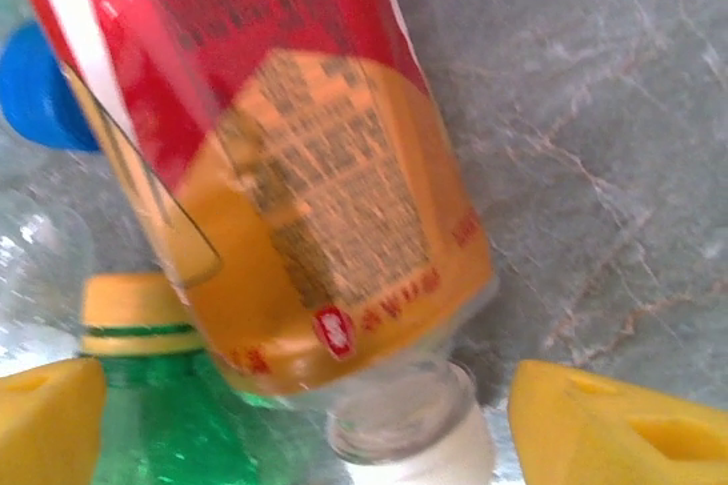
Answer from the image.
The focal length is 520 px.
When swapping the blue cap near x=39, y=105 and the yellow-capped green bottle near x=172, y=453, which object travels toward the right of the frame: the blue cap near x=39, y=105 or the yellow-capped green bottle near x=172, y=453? the blue cap
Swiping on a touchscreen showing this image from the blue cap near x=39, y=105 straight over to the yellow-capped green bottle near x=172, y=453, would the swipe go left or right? right
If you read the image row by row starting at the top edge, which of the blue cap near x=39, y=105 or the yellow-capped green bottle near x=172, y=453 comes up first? the blue cap
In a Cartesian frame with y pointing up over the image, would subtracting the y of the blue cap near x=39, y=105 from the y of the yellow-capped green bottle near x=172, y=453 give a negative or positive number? negative
